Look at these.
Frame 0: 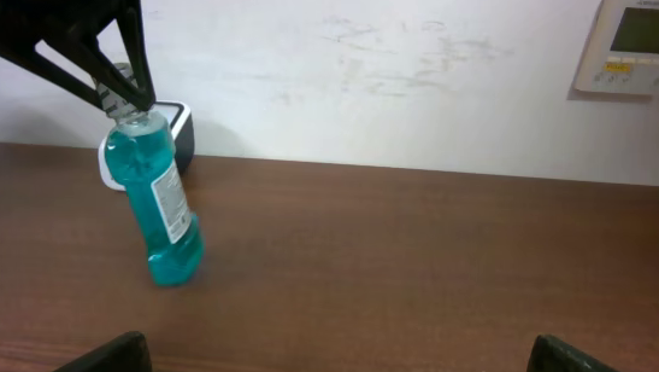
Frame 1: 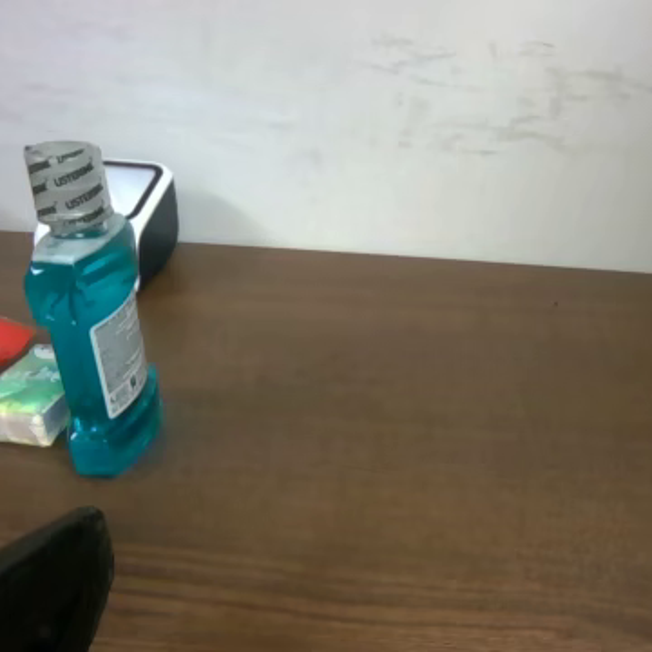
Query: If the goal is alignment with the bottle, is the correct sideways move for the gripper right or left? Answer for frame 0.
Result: left
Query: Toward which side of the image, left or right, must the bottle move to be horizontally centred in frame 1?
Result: right
